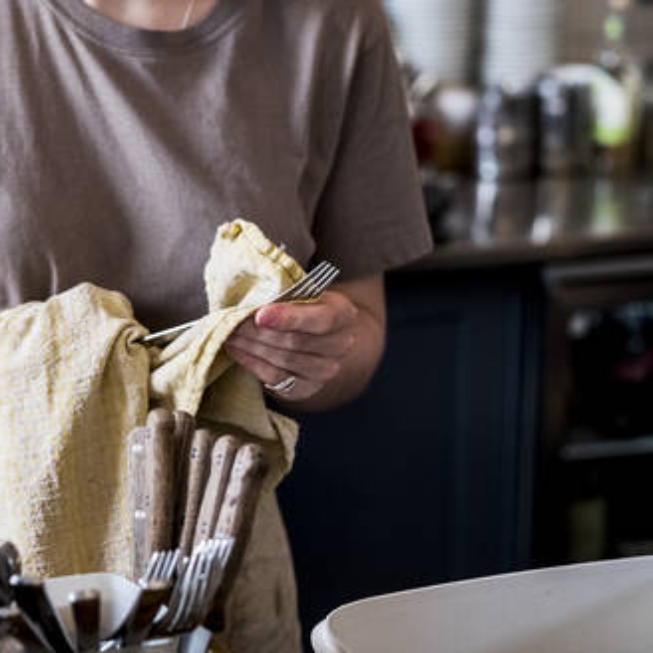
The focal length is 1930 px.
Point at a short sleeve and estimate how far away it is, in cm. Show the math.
Pixel: (373, 172)
Endpoints: (369, 273), (379, 8)
Size in the image = √((379 − 369)² + (273 − 8)²) = 265 px
Real size ≈ 22.6 cm
Depth = focal length × real size ÷ size in the image = 1930 × 22.6 ÷ 265 = 164.6 cm
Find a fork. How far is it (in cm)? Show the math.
Pixel: (287, 295)
Endpoints: (140, 341), (339, 273)
Size in the image = √((339 − 140)² + (341 − 273)²) = 210 px
Real size ≈ 14.8 cm
Depth = focal length × real size ÷ size in the image = 1930 × 14.8 ÷ 210 = 136.0 cm
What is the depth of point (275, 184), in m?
1.56
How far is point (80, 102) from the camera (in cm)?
150.9
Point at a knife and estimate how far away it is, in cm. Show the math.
Pixel: (237, 520)
Endpoints: (216, 630), (253, 444)
Size in the image = √((253 − 216)² + (630 − 444)²) = 190 px
Real size ≈ 11.4 cm
Depth = focal length × real size ÷ size in the image = 1930 × 11.4 ÷ 190 = 115.8 cm
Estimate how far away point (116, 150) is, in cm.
151.4
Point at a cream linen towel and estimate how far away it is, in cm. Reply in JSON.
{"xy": [102, 397], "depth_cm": 133.9}
